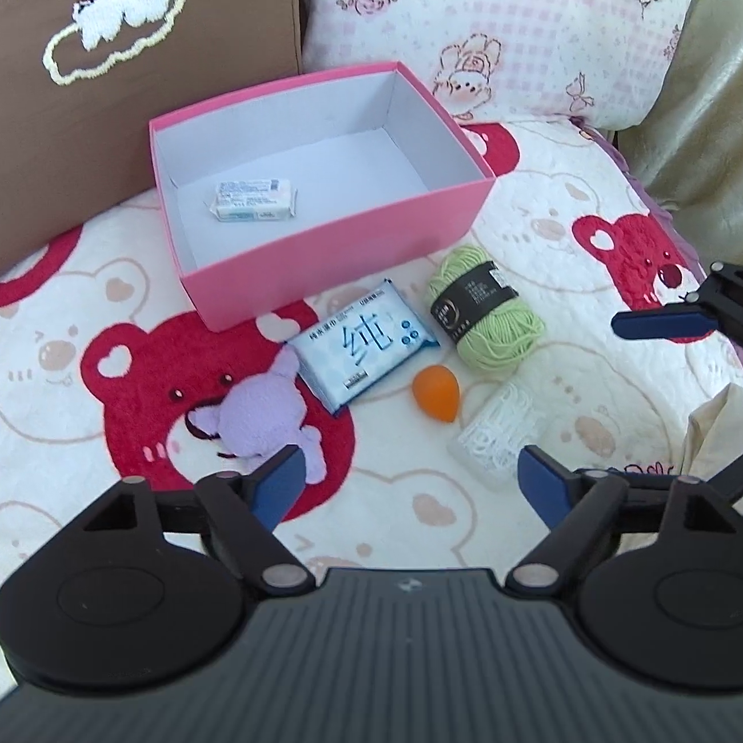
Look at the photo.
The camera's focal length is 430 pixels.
[request] If a gripper meant to grasp the rightmost of the blue wipes or the green yarn in the image slipped onto the other one, which did it end up grasping?
[reply] The blue wipes
[request] In the camera view, does sliding the green yarn away from the blue wipes mean moving it right or left?
[reply] Right
